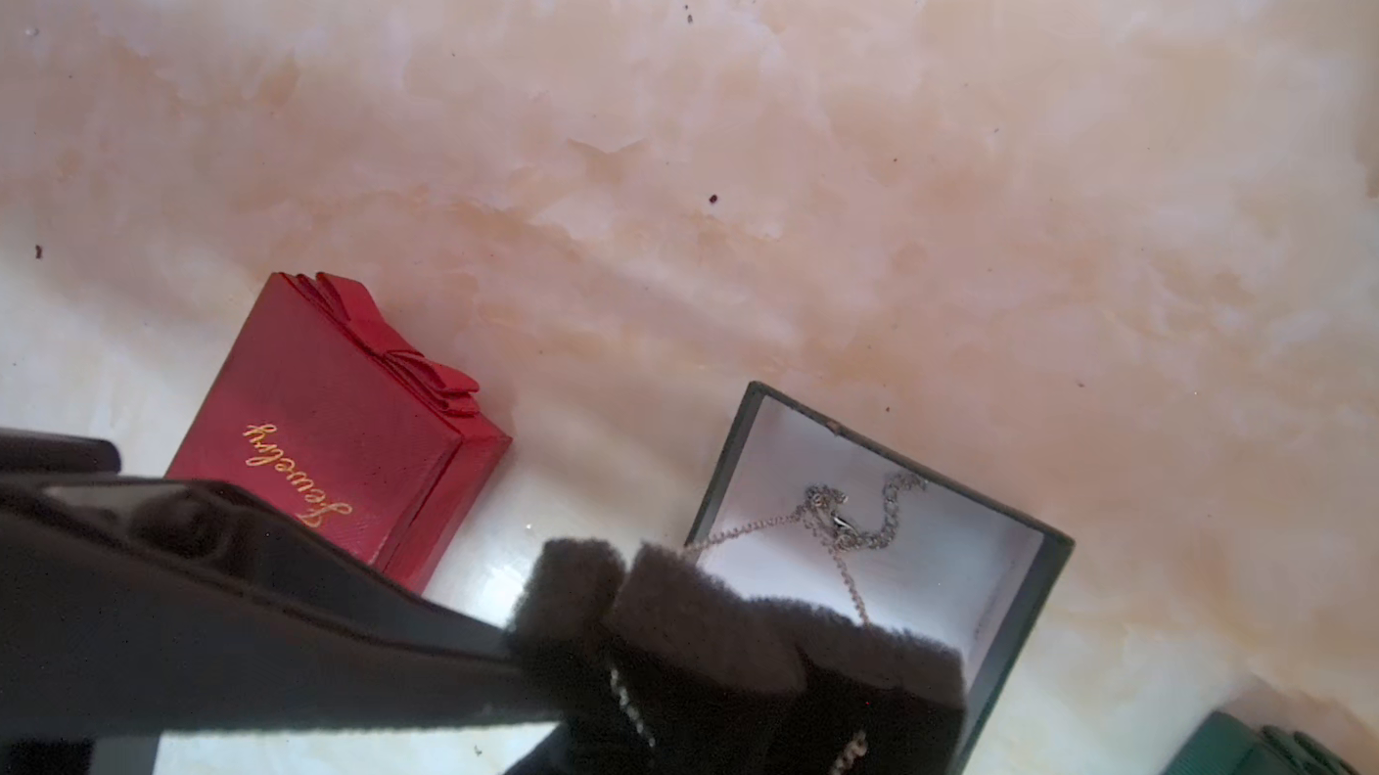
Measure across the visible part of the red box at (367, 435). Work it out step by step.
Real span ≈ 8.7 cm
Opposite edges: (225, 360), (477, 493)
Span in pixels = sqrt((477 - 225)^2 + (493 - 360)^2) = 285 px
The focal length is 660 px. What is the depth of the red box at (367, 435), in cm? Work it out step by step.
Distance from the camera = focal length * real span / span in pixels = 660 * 8.7 / 285 = 20.1 cm
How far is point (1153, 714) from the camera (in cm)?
16.6
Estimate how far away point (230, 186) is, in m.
0.252
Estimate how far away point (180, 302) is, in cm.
25.6
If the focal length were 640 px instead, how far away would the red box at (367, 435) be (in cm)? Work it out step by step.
Distance from the camera = focal length * real span / span in pixels = 640 * 8.7 / 285 = 19.5 cm
